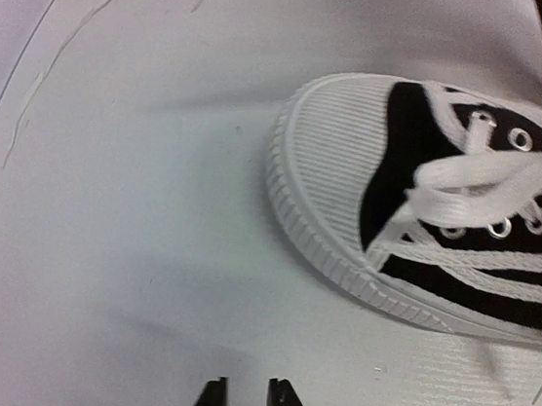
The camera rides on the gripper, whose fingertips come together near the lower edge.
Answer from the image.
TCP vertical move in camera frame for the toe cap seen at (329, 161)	up
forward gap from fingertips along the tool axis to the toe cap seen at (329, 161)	2.1 in
